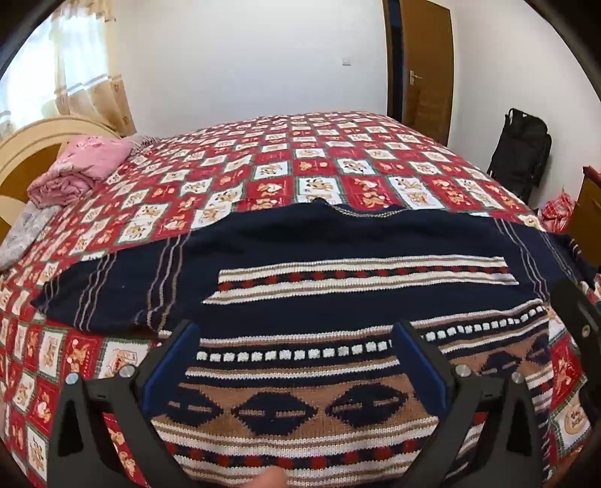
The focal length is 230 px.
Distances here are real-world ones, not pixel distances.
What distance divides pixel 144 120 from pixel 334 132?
6.018ft

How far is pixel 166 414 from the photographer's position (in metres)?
0.141

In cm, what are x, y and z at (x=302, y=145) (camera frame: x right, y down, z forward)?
(2.6, -32.6, 62.2)

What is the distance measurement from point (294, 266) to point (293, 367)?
113 mm

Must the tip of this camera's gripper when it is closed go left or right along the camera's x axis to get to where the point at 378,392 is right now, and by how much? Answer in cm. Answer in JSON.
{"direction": "right", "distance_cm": 6.8}

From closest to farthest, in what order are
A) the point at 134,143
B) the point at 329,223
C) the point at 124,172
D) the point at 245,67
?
the point at 329,223 < the point at 124,172 < the point at 134,143 < the point at 245,67

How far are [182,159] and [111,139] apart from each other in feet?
2.514

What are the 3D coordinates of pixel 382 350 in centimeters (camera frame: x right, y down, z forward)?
(7.8, 8.3, 17.9)

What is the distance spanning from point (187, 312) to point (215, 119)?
204.7 centimetres

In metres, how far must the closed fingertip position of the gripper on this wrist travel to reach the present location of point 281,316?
0.086

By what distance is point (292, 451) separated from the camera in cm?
12.8

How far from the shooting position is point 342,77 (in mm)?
1663

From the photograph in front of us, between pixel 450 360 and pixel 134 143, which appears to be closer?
pixel 450 360

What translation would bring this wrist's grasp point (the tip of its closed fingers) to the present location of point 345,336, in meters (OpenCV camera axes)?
(0.046, 0.037, 0.064)

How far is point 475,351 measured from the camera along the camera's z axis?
156mm

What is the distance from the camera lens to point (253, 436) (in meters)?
0.136

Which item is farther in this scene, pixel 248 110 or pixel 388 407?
pixel 248 110

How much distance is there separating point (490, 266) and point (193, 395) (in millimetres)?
367

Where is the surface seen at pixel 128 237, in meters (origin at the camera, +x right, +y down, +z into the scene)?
(-0.322, -0.035, 0.364)

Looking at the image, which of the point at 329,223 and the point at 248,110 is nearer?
the point at 329,223

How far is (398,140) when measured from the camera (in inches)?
25.76

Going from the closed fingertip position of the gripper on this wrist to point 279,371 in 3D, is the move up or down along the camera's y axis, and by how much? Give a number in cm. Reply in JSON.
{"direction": "down", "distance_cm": 6.2}

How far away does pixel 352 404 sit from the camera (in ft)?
0.489

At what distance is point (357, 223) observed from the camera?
272mm

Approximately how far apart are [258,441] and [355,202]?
0.357m

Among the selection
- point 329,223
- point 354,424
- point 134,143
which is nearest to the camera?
point 354,424

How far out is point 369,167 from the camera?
1.580 ft
